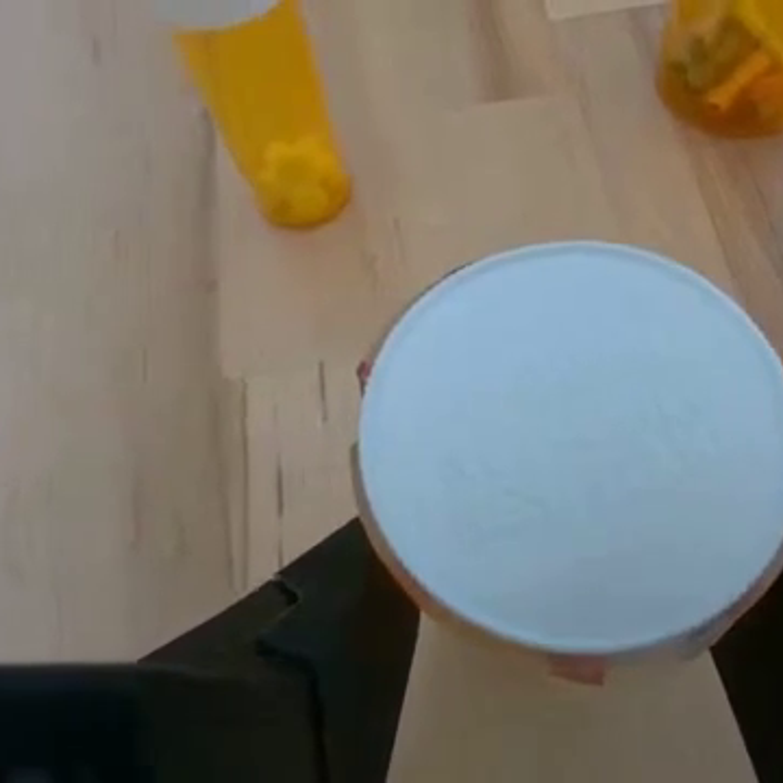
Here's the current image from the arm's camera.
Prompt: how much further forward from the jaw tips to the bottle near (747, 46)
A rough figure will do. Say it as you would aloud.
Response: seven centimetres

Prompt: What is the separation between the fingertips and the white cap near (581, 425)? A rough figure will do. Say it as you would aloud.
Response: four centimetres

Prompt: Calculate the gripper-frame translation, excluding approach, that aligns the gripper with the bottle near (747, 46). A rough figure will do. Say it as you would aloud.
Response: four centimetres right; seven centimetres up

